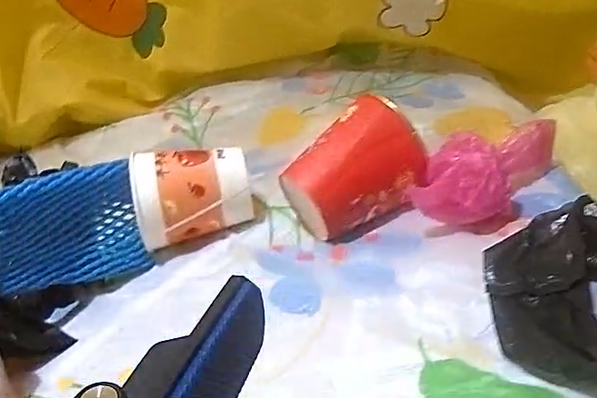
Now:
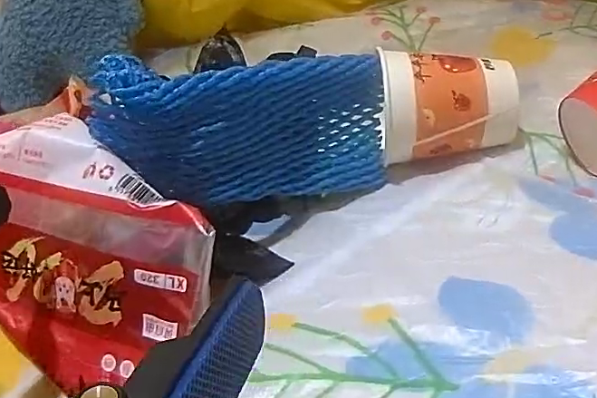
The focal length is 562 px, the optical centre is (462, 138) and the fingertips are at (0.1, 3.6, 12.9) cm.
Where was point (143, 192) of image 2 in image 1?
out of view
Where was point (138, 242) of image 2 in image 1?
out of view
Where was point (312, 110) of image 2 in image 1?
[76, 212]
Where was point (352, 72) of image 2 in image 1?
[105, 177]
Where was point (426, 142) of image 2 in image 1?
[174, 228]
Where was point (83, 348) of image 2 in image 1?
out of view
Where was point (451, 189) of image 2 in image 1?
[200, 266]
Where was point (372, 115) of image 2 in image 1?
[131, 210]
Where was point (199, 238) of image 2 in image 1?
out of view
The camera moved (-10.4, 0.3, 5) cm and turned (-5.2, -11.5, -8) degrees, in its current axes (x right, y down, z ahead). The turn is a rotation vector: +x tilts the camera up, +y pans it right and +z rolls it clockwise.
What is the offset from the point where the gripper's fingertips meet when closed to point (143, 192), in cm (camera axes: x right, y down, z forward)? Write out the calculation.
In image 1: out of view, so can't triangulate
Depth ~ 20.8 cm
Right of the camera ~ -13.4 cm
Down from the camera ~ 2.3 cm
From the fingertips = (right, down, depth) - fingertips = (-13.4, 2.3, 20.8) - (0.1, 3.6, 12.9) = (-13.5, -1.3, 7.9) cm
If I closed now, would that point be between the fingertips? no
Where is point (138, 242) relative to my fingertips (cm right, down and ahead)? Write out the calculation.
In image 1: out of view, so can't triangulate
Depth ~ 19.8 cm
Right of the camera ~ -13.2 cm
Down from the camera ~ 4.2 cm
From the fingertips = (right, down, depth) - fingertips = (-13.2, 4.2, 19.8) - (0.1, 3.6, 12.9) = (-13.3, 0.6, 6.9) cm
If I closed now, would that point be between the fingertips? no
